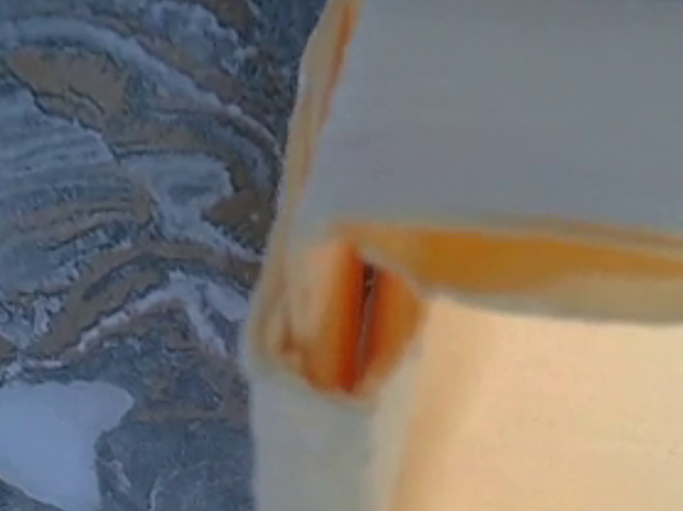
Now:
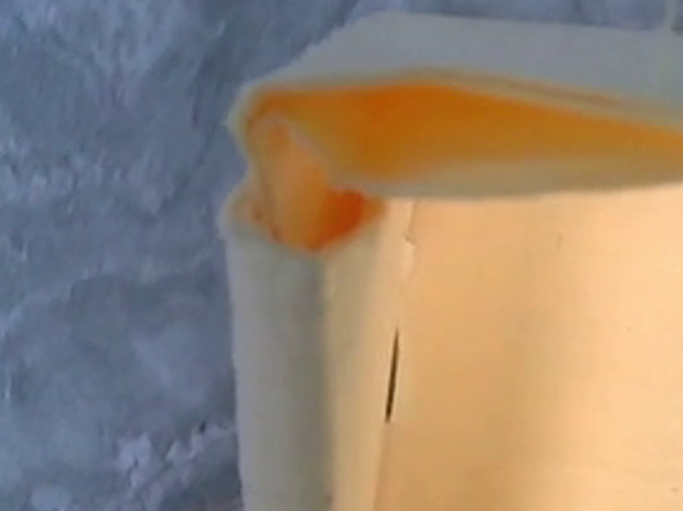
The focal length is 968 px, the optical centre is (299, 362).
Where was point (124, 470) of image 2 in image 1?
out of view
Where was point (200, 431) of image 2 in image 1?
out of view
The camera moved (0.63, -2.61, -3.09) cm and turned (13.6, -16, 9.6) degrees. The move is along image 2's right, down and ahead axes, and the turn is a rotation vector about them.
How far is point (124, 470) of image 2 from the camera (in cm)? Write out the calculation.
In image 1: out of view, so can't triangulate
Depth by eye ≈ 11.1 cm
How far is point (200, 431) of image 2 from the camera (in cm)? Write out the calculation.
In image 1: out of view, so can't triangulate
Depth by eye ≈ 10.5 cm
